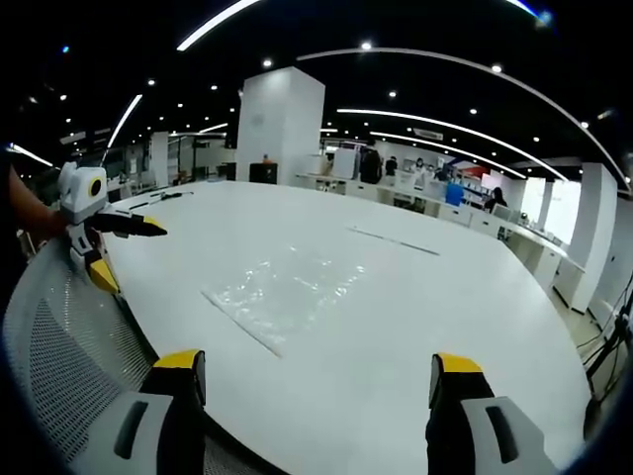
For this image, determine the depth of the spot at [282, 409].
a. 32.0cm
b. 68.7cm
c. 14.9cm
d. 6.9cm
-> c.
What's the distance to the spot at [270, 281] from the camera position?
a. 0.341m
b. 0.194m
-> a.
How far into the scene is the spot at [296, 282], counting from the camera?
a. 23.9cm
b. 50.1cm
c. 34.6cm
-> c.
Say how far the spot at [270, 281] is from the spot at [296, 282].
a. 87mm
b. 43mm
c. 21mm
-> b.
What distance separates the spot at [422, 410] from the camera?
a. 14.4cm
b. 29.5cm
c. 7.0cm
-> a.
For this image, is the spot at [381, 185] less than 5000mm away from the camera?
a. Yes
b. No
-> a.
